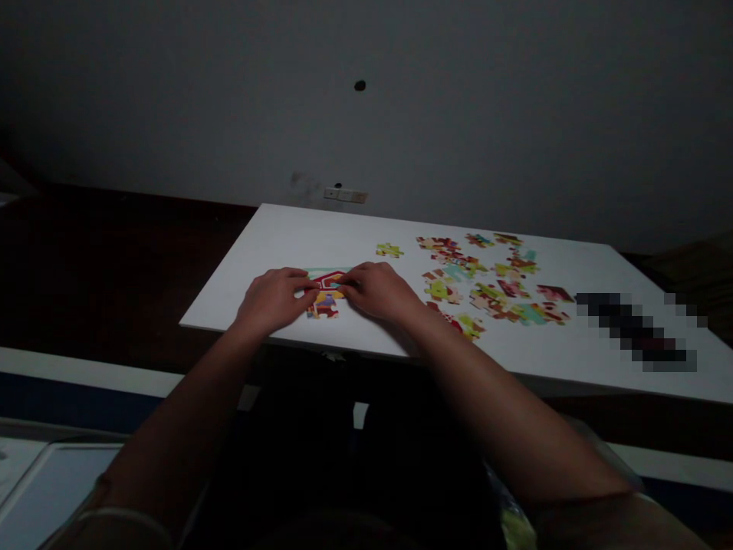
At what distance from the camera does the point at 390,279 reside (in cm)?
36.7

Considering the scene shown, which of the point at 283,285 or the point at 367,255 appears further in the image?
the point at 367,255

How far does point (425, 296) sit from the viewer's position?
0.471 metres

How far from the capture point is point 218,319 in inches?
12.59

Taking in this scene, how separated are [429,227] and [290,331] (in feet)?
1.581

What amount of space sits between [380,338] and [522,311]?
275 millimetres

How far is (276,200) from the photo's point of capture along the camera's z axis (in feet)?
4.455

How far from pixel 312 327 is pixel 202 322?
16.7 centimetres

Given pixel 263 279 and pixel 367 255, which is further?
pixel 367 255

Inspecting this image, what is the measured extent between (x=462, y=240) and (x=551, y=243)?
233mm

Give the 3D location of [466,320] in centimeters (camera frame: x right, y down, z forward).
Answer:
(15.7, 9.9, 44.7)

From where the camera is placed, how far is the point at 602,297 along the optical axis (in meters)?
0.554

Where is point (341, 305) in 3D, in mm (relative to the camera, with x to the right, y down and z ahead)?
(-44, 68, 402)

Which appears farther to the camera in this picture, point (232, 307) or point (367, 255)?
point (367, 255)

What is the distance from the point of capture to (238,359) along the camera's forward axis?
0.872 ft

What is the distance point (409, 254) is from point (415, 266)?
46 mm

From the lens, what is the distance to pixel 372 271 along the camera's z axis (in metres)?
0.376

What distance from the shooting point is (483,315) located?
0.470 m

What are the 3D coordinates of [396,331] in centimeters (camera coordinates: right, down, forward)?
(3.9, 10.9, 36.9)

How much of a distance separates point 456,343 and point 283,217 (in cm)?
48.7

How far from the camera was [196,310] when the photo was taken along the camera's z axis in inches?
12.73
